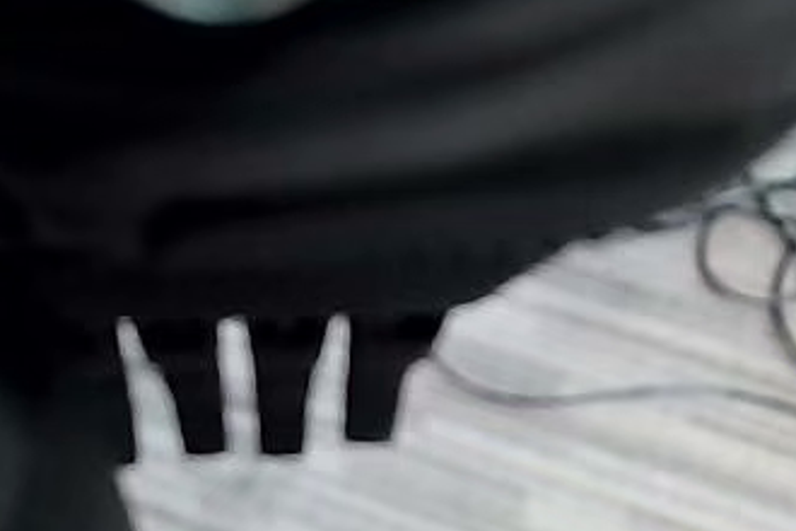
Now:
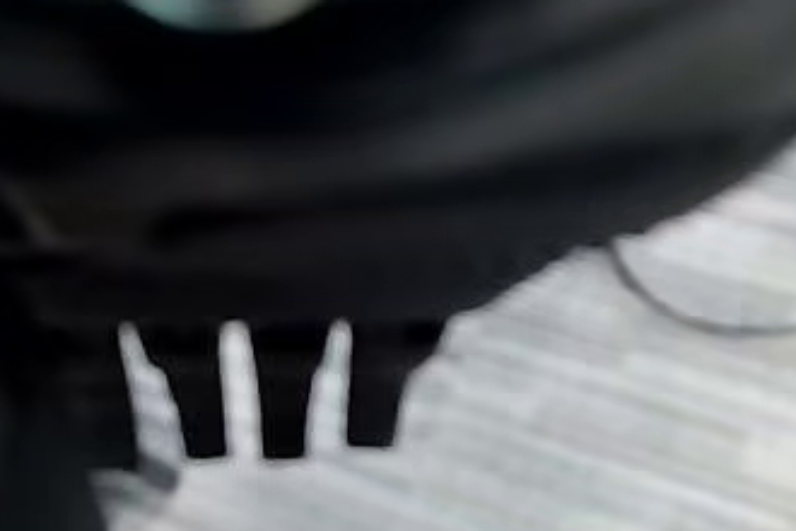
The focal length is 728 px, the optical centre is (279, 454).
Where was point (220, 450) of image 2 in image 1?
on the gripper
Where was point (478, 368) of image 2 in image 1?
hidden
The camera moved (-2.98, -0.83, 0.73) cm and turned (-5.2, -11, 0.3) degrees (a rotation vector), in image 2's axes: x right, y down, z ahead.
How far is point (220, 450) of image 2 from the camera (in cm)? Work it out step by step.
Same point in image 1: it moves with the camera, so can't triangulate
Depth by eye ~ 13.9 cm
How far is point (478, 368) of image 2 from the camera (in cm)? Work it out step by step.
Same point in image 1: hidden, so can't triangulate
Depth by eye ~ 58.7 cm
